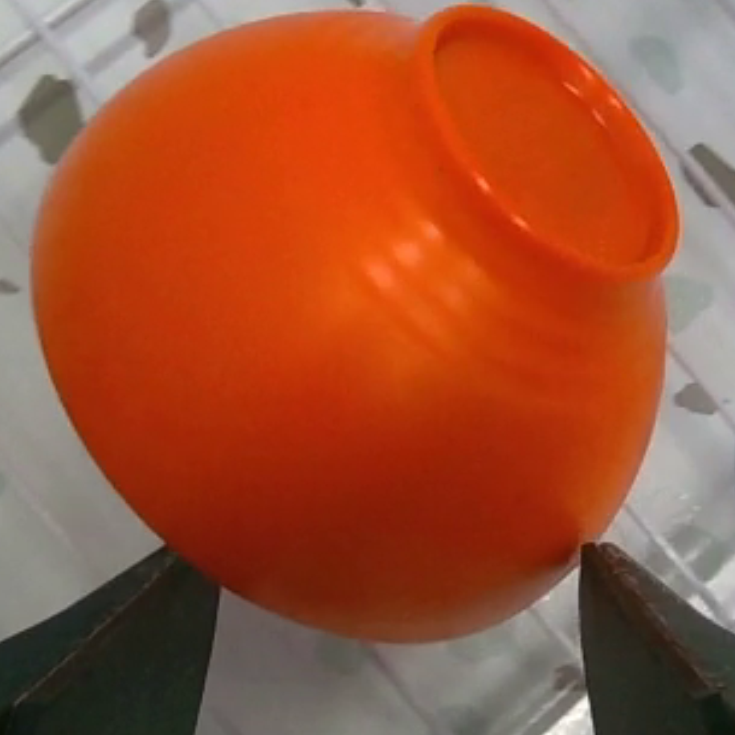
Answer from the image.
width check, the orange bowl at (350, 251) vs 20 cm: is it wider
no

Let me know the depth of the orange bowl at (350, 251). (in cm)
11.6 cm

